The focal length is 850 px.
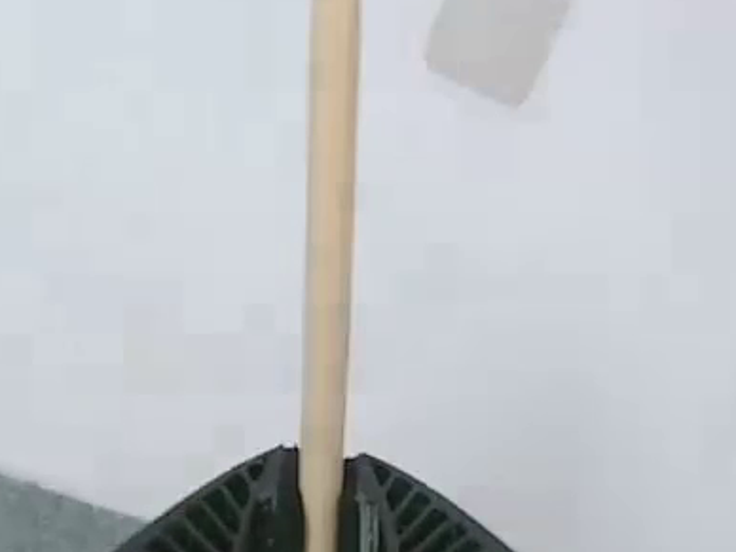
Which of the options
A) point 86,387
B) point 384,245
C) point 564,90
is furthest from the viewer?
point 86,387

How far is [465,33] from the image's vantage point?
43.2 cm

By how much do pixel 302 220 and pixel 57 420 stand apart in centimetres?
23.1

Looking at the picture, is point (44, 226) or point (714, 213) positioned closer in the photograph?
point (714, 213)

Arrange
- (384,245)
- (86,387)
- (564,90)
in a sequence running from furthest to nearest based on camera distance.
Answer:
(86,387) > (384,245) > (564,90)

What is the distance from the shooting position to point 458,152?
1.518 feet

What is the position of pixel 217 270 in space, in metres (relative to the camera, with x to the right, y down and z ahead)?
(-0.091, -0.003, 0.519)

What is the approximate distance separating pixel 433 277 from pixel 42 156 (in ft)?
0.778

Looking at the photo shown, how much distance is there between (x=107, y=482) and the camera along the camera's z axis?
0.596 meters

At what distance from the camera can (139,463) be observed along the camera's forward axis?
586mm

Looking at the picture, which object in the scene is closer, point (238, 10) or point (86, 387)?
point (238, 10)

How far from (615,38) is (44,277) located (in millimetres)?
362

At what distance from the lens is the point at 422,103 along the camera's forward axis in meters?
0.453

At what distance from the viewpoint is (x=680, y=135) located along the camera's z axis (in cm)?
44.0

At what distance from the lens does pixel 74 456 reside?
590 millimetres

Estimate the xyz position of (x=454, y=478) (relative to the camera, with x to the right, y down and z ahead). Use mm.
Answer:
(57, 134, 557)

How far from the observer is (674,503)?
0.542m

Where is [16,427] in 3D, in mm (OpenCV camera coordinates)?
(-240, 104, 587)

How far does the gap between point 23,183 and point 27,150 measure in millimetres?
21

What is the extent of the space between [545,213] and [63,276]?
0.296 meters

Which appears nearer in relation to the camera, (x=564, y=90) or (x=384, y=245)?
(x=564, y=90)

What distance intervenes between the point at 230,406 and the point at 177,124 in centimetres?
18.7

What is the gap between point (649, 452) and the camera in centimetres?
52.9
